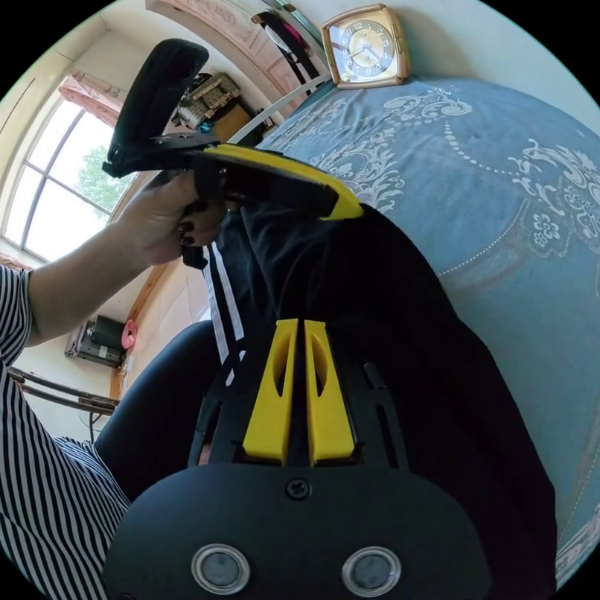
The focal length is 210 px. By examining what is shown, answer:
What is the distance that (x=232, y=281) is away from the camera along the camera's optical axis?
337mm

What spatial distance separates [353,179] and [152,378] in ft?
1.613

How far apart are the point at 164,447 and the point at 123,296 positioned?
370.0 centimetres

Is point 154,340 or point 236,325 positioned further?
point 154,340

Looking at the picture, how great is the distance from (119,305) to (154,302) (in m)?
0.897

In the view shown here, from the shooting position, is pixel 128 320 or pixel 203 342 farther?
pixel 128 320

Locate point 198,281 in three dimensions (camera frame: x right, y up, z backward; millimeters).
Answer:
(-1020, 206, -1980)

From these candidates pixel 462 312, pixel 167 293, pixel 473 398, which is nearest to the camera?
pixel 473 398

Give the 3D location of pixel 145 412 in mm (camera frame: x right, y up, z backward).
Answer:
(-255, -173, -253)

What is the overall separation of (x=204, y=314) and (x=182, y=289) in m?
0.786

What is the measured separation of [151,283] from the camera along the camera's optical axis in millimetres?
2942

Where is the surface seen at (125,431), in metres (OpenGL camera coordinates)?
(-0.290, -0.202, -0.224)

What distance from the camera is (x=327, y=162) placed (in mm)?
418

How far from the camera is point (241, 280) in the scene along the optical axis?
1.079 feet

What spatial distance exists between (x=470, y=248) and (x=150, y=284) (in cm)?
382.3

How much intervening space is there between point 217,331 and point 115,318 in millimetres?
4021

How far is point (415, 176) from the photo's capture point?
270 millimetres

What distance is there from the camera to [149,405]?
260mm

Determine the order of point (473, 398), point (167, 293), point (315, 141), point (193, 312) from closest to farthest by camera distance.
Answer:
point (473, 398)
point (315, 141)
point (193, 312)
point (167, 293)

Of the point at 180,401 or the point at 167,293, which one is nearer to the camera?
the point at 180,401

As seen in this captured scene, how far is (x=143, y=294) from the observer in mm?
2948

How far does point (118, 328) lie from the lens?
9.223 ft

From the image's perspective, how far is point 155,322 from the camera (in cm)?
236.6
